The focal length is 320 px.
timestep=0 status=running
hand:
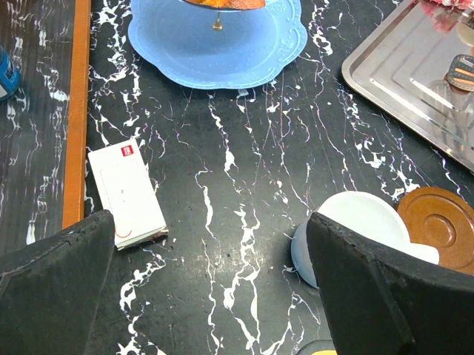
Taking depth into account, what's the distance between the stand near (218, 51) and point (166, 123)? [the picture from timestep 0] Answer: approx 13.8 cm
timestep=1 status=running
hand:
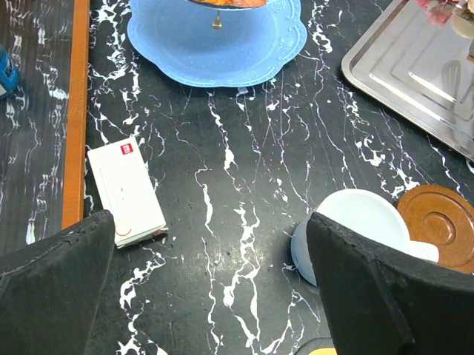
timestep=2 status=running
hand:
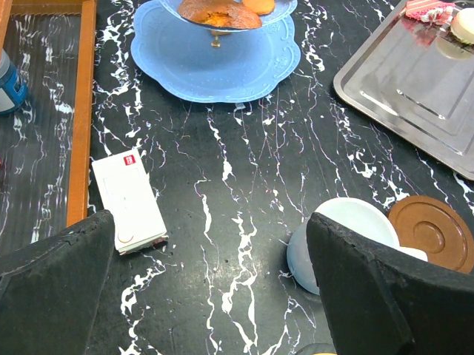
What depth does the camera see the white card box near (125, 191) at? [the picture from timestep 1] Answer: Roughly 33.0 cm.
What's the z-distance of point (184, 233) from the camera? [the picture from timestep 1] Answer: Looks like 35.6 cm.
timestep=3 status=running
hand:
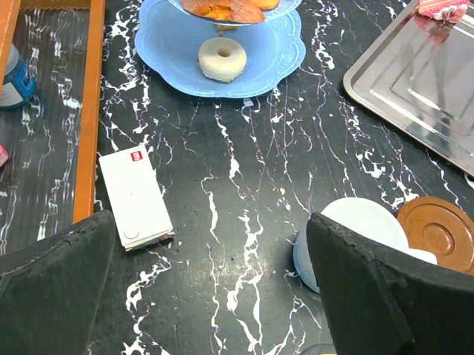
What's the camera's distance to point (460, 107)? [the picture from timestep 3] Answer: 50.7 cm or so.
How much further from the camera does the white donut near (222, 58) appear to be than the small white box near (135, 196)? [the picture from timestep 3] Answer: Depth difference is 10.3 cm.
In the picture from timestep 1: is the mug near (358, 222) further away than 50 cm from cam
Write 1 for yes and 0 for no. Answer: 0
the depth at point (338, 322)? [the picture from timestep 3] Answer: 11.4 cm, roughly.
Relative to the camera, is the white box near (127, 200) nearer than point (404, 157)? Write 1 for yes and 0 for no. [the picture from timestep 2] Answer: 1
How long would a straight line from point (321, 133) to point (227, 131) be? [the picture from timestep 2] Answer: Estimated: 13.5 cm.
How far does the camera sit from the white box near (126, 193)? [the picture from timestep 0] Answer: The camera is 33.0 cm from the white box near (126, 193).
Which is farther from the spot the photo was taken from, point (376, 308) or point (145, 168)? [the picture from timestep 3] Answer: Point (145, 168), it's more distant.
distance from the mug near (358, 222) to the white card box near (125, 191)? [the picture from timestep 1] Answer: About 23.3 cm, straight-line.
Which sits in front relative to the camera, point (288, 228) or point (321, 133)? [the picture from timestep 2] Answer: Point (288, 228) sits closer.
